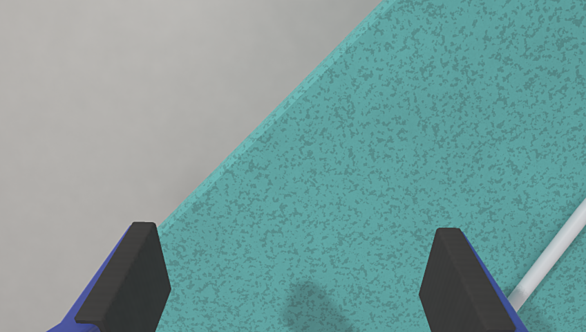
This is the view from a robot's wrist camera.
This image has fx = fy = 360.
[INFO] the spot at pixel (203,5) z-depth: 36 inches
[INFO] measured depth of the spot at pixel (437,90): 5 inches
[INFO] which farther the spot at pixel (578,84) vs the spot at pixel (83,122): the spot at pixel (83,122)
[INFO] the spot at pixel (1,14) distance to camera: 36 inches
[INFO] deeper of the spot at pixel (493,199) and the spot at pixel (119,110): the spot at pixel (119,110)
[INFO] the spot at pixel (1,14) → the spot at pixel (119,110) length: 14 inches
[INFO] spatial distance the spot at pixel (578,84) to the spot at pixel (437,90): 2 inches
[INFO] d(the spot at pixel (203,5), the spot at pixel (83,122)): 18 inches
